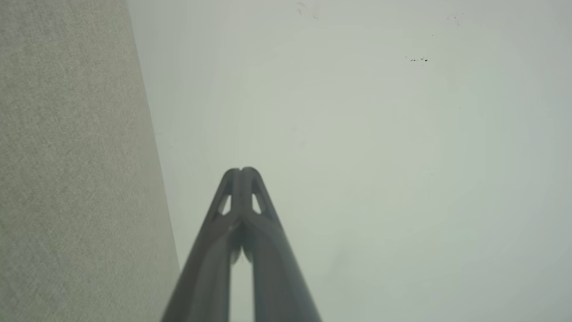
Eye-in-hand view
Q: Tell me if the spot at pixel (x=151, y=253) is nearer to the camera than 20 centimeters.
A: No.
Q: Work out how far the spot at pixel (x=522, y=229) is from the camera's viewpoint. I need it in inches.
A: Around 34.0 inches.
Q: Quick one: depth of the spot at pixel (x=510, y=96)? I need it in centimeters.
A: Around 69.2 centimeters.
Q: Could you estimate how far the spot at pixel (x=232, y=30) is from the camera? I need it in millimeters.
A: Around 539 millimeters.
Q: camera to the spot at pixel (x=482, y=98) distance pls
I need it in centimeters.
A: Around 68.7 centimeters.
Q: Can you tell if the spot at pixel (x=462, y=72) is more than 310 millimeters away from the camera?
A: Yes.
